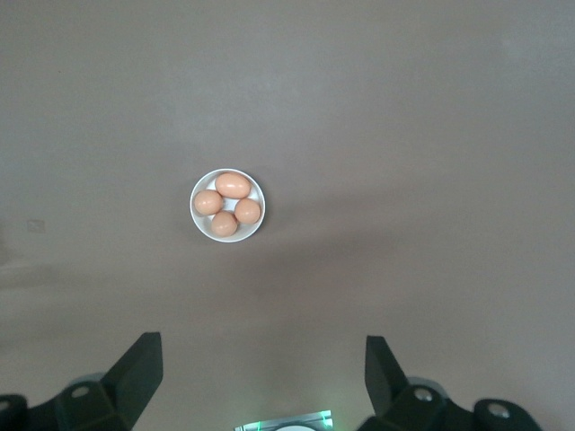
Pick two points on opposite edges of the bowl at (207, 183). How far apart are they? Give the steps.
True span ≈ 12.0 cm
Edges: (190, 205), (264, 205)
Apparent span = 264 - 190 = 74 px
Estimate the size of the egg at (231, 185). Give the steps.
True span ≈ 5.4 cm
Edges: (216, 185), (250, 185)
Apparent span = 250 - 216 = 34 px
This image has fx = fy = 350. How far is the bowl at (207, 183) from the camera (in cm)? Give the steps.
Distance = focal length * true span / apparent span = 350 * 12.0 / 74 = 56.8 cm
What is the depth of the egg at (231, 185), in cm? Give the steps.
Distance = focal length * true span / apparent span = 350 * 5.4 / 34 = 55.6 cm
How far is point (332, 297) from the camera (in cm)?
64.4
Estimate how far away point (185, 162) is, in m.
0.584
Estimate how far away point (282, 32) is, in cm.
54.7
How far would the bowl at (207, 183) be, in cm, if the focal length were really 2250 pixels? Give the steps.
Distance = focal length * true span / apparent span = 2250 * 12.0 / 74 = 364.9 cm
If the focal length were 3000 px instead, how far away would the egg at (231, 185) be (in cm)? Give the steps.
Distance = focal length * true span / apparent span = 3000 * 5.4 / 34 = 476.5 cm
